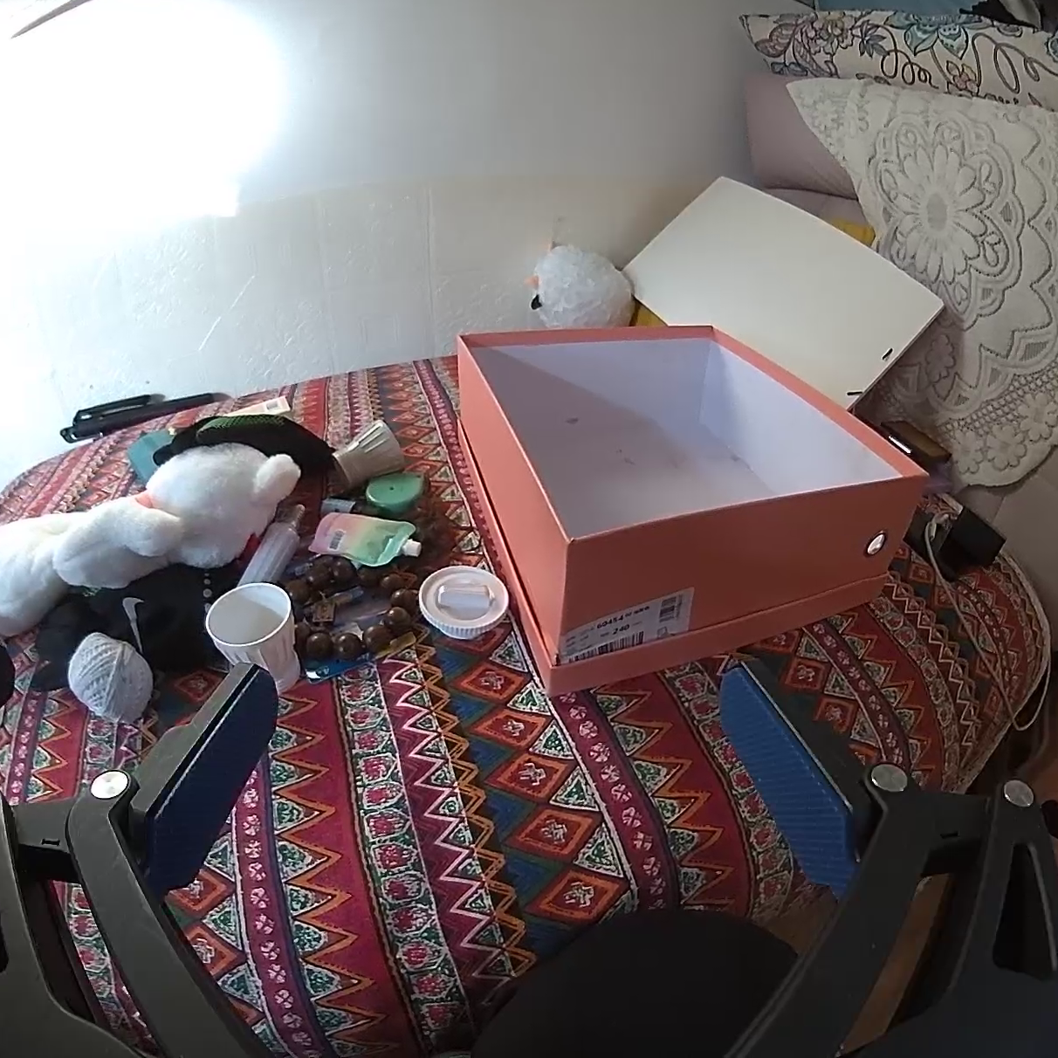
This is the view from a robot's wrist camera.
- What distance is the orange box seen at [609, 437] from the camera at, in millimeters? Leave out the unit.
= 626
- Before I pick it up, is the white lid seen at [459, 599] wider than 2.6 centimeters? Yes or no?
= yes
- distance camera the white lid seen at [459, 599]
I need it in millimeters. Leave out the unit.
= 396
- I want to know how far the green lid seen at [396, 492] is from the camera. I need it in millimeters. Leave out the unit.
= 522
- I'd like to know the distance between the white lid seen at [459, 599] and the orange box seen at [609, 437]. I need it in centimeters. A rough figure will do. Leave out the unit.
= 32
